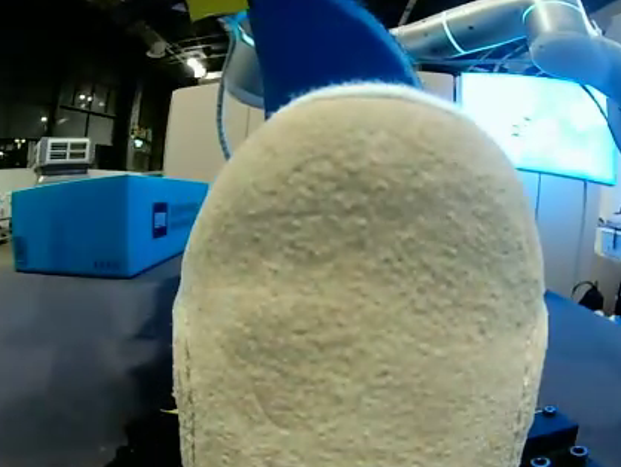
<question>Is the shoe @ (357, 329) at a shallower depth than point (548, 244)?</question>
<answer>Yes.</answer>
<question>What distance separates point (174, 84) from the camera? Roughly is fine.</question>
<answer>Approximately 5.4 metres.</answer>
<question>Which is the more distant of point (168, 159) and point (373, 211)?</question>
<answer>Point (168, 159).</answer>
<question>What's the distance from my viewpoint to point (210, 101)? Roughly is fine.</question>
<answer>Depth: 2.5 metres.</answer>
